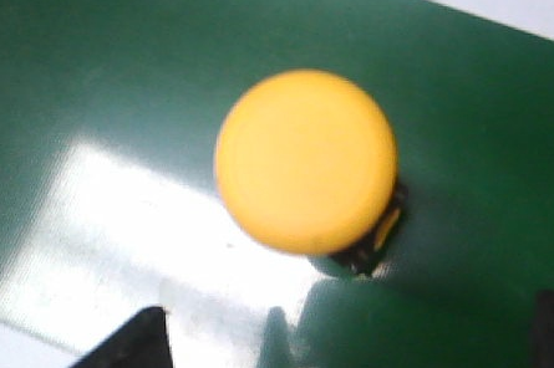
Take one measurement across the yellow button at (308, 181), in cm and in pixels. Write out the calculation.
True size ≈ 3.4 cm
Opposite edges: (285, 252), (343, 78)
Size in pixels = √((343 − 285)² + (252 − 78)²) = 183 px
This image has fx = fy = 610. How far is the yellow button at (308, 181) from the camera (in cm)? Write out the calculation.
Depth = focal length × true size ÷ size in pixels = 610 × 3.4 ÷ 183 = 11.3 cm
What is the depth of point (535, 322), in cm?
11.3
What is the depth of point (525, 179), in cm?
19.4
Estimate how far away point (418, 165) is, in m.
0.197
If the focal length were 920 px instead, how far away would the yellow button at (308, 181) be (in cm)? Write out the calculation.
Depth = focal length × true size ÷ size in pixels = 920 × 3.4 ÷ 183 = 17.1 cm
